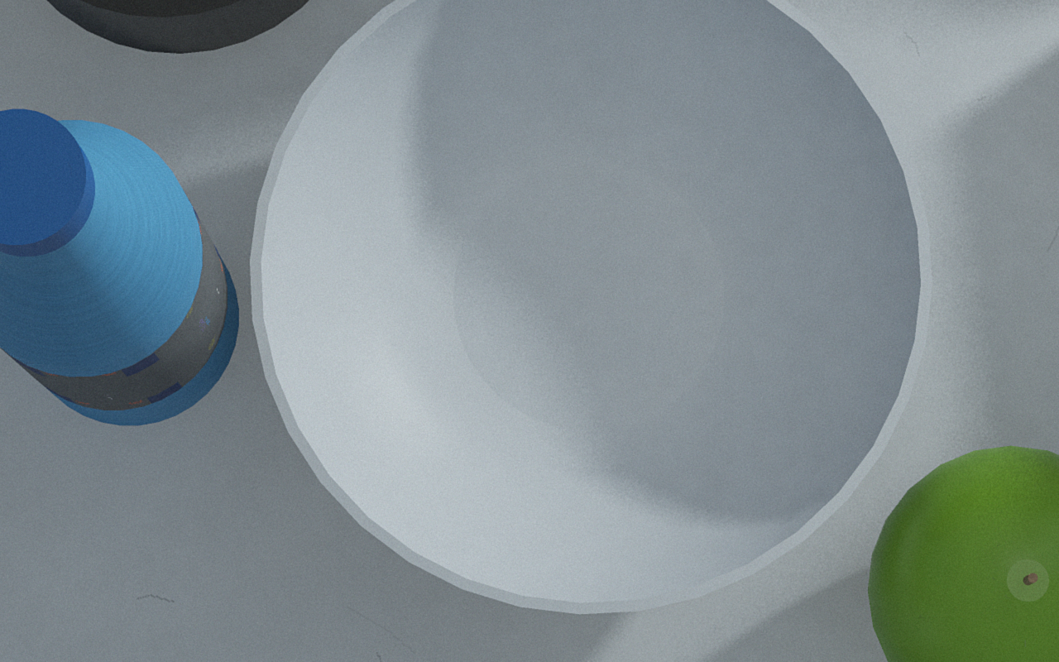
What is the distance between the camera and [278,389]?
100.3 cm

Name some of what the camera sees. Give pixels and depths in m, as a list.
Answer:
- bottle (107, 273): 0.882 m

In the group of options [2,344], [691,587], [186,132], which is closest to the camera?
[2,344]

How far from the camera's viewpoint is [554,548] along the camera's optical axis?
3.354 ft

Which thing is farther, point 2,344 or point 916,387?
point 916,387

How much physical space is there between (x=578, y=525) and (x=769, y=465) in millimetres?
54

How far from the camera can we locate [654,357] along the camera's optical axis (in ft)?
3.437

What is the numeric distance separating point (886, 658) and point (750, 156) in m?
0.144

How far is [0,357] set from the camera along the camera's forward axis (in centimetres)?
105.2

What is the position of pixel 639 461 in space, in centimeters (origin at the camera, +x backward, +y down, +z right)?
(-104.3, 3.6, 3.0)

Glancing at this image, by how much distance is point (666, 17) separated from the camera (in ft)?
3.400

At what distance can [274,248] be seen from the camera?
3.327ft

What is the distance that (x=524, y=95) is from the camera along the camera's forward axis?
3.447 ft

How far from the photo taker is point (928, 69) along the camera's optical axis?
3.484 ft

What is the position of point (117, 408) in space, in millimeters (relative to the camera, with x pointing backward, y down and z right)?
(-1005, 20, -109)

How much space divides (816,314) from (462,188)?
104 mm

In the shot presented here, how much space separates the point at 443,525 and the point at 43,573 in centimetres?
11.4
